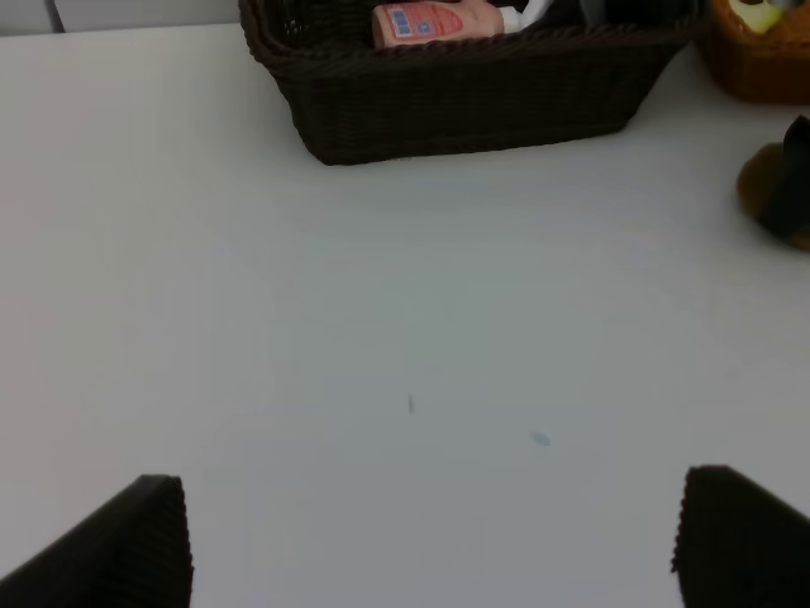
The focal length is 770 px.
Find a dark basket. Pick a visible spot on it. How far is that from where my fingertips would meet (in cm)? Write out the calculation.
Where the fingertips would meet: at (433, 496), depth ~ 12.4 cm
Dark basket: at (468, 107), depth ~ 51.2 cm
Forward = object depth - fingertip depth = 51.2 - 12.4 = 38.8 cm
Right of the fingertips ~ 3.5 cm
Down from the fingertips ~ -16.5 cm
Straight-line distance = sqrt(forward**2 + right**2 + down**2) = sqrt(38.8**2 + 3.5**2 + (-16.5)**2) = 42.3 cm
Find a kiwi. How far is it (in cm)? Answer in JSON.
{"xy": [762, 189], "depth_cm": 50.6}
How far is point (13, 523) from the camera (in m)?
0.378
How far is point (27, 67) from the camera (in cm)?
59.6
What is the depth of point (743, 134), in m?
0.585
